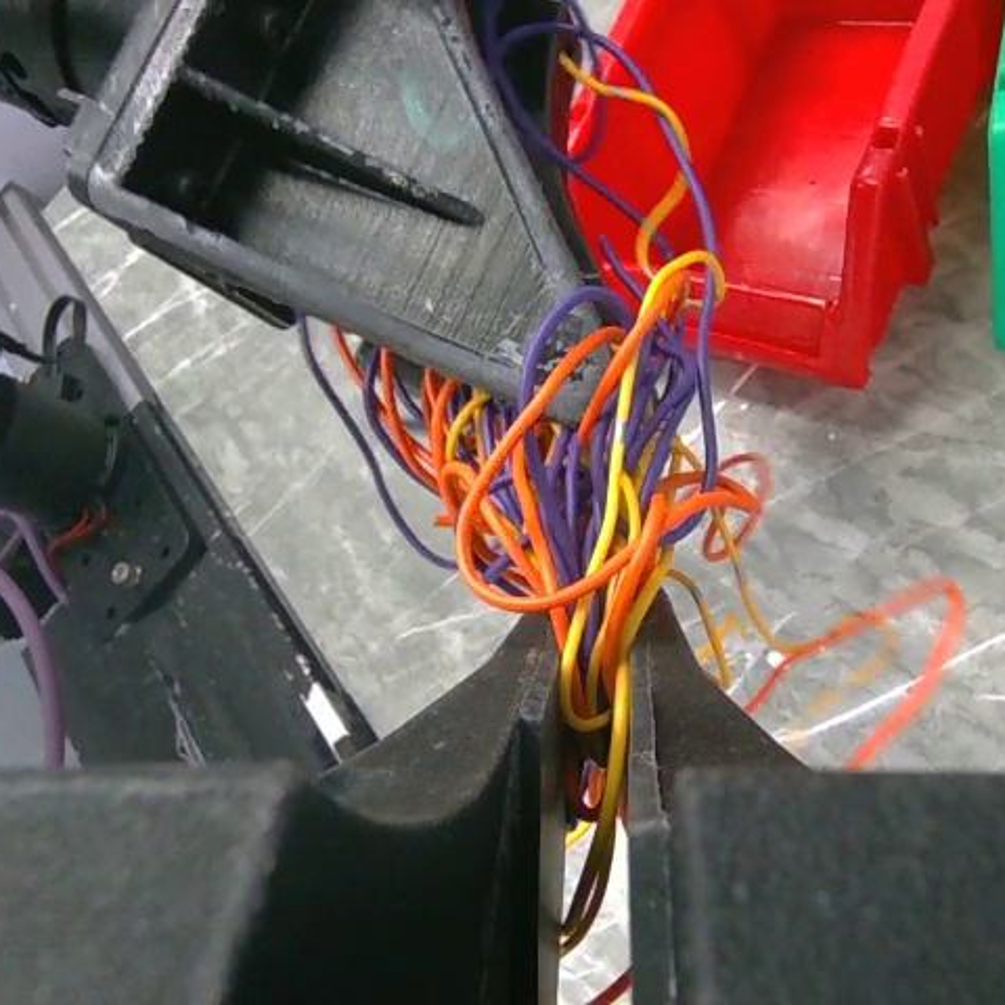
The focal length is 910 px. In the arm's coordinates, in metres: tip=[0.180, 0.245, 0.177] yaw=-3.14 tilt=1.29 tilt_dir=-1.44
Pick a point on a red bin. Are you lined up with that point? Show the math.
Red bin: pixel (784, 147)
Spot straight below the gripper: (605, 612)
Gap right in the picture ~ -0.003 m
Gap up in the picture ~ 0.239 m
Picture right, in the arm's axes = (cos(yaw), sin(yaw)) = (cos(-3.14), sin(-3.14)) = (-1.000, -0.002)
Picture up, in the arm's axes = (-sin(yaw), cos(yaw)) = (0.002, -1.000)
Move = gap right * picture right + gap up * picture up = -0.003 * (-1.000, -0.002) + 0.239 * (0.002, -1.000) = (0.003, -0.239) m
Target = tip + move = (0.180, 0.245) + (0.003, -0.239) = (0.183, 0.006) m
Distance to move = sqrt(0.003**2 + (-0.239)**2) = 0.239 m
Lined up (within 0.02 m)? 0.239 >= 0.02, so no
